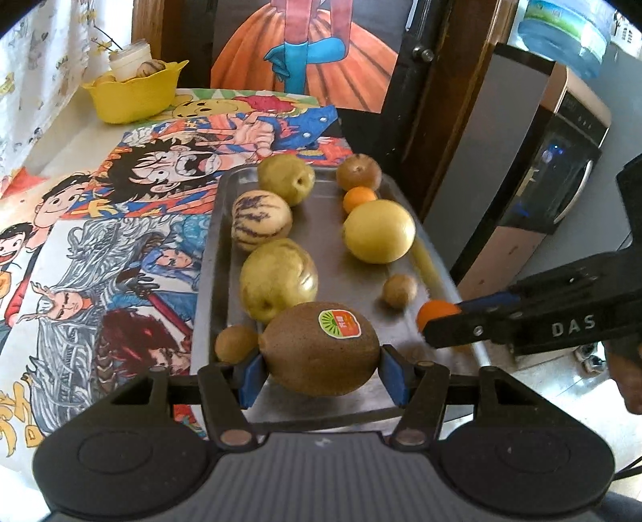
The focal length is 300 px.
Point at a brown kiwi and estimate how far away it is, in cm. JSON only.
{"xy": [308, 357], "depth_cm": 12.4}
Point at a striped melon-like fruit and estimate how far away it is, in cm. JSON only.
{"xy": [261, 216], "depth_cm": 21.9}
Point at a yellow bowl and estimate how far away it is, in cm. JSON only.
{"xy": [137, 98], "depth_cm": 37.0}
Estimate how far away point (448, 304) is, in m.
0.187
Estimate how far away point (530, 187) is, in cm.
59.8
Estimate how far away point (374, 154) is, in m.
1.082
